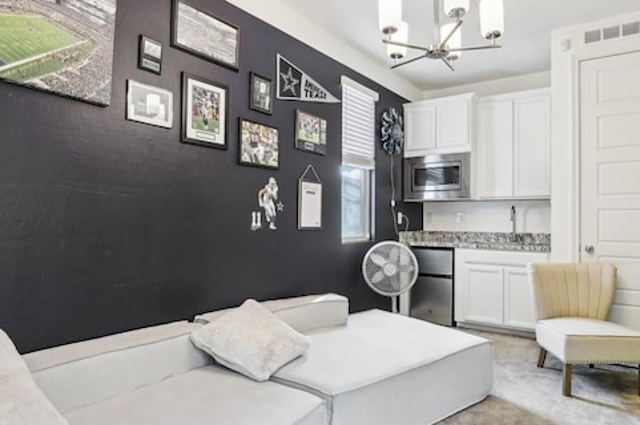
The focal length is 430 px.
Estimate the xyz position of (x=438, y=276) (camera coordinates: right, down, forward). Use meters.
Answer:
(1.24, 0.67, 4.41)

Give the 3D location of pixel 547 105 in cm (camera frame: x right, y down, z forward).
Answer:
(220, -103, 405)

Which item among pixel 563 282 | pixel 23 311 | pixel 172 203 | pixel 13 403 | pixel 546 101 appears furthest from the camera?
pixel 546 101

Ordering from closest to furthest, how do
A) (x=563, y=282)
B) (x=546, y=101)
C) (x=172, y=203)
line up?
1. (x=172, y=203)
2. (x=563, y=282)
3. (x=546, y=101)

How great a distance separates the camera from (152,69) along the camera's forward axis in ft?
7.74

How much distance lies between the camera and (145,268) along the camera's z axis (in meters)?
2.32

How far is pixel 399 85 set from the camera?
15.3 ft

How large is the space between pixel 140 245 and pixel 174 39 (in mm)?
1166

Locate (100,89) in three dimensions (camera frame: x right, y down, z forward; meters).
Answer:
(-1.05, -0.59, 2.13)

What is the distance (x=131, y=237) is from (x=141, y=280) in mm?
240

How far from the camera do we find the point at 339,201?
3726mm

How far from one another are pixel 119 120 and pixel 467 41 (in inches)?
112

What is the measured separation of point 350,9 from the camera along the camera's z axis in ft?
10.5

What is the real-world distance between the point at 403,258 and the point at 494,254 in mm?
1266

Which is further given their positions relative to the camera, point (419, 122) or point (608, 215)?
point (419, 122)

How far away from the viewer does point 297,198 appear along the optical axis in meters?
3.28

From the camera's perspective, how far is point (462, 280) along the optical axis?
14.0 feet

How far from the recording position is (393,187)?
15.0 feet

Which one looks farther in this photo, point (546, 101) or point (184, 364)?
point (546, 101)

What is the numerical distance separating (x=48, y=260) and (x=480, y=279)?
3597 millimetres

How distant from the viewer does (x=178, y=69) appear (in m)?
2.50

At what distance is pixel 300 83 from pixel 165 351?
2.16 metres

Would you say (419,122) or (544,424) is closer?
(544,424)
